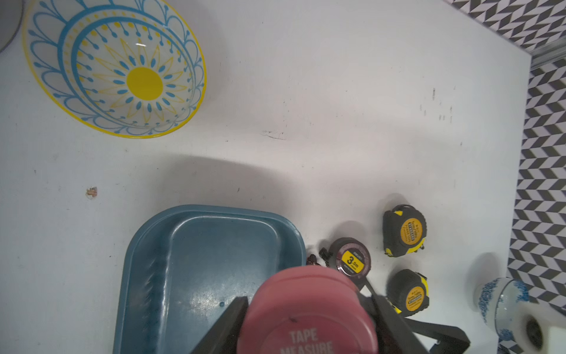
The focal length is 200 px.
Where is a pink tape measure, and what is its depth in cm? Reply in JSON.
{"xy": [306, 294], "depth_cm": 8.6}
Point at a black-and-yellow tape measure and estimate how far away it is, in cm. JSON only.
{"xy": [403, 231], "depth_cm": 32.4}
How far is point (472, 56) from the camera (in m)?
0.42
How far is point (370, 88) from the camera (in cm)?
33.7
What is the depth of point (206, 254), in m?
0.25
